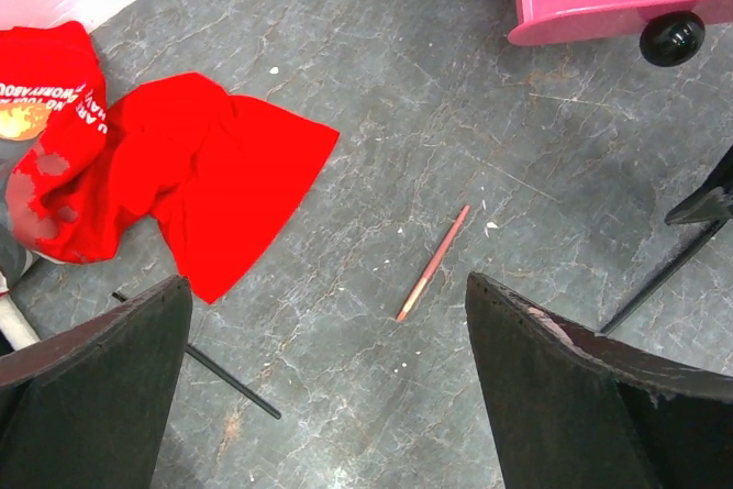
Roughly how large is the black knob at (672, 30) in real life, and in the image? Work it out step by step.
Actual span ≈ 2.8 cm
Opposite edges: (672, 12), (672, 65)
Span in pixels = 65 − 12 = 53 px
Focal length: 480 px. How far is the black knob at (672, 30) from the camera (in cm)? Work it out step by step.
Distance = focal length × actual span ÷ span in pixels = 480 × 2.8 ÷ 53 = 25.4 cm
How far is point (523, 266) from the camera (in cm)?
35.6
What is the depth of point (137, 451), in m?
0.107
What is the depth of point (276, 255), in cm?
37.6
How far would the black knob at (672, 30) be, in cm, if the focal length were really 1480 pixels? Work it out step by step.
Distance = focal length × actual span ÷ span in pixels = 1480 × 2.8 ÷ 53 = 78.2 cm
